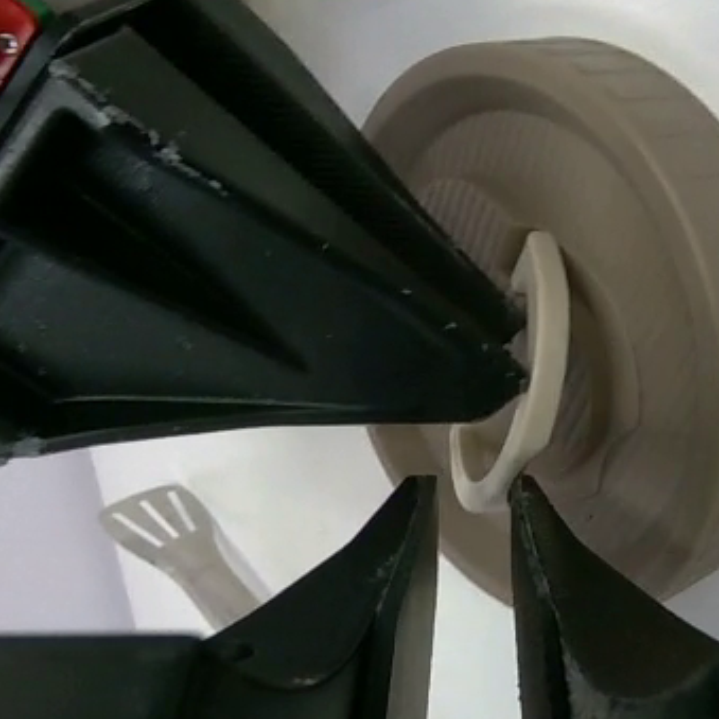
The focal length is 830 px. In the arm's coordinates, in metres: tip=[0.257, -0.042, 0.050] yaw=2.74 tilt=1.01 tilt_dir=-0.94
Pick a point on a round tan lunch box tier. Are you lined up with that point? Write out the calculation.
Round tan lunch box tier: at (569, 138)
Going straight down, the gripper lands at: (490, 492)
Offset right in the picture ≈ 0.000 m
Offset up in the picture ≈ 0.061 m
Picture right, in the arm's axes = (cos(yaw), sin(yaw)) = (cos(2.74), sin(2.74)) = (-0.920, 0.391)
Picture up, in the arm's axes = (-sin(yaw), cos(yaw)) = (-0.391, -0.920)
Move = offset right × picture right + offset up × picture up = 0.000 × (-0.920, 0.391) + 0.061 × (-0.391, -0.920) = (-0.024, -0.056) m
Goal = tip + move = (0.257, -0.042) + (-0.024, -0.056) = (0.233, -0.098) m
Length of the move = √((-0.024)² + (-0.056)²) = 0.061 m
Lined up (within 0.02 m)? 0.061 ≥ 0.02, so no
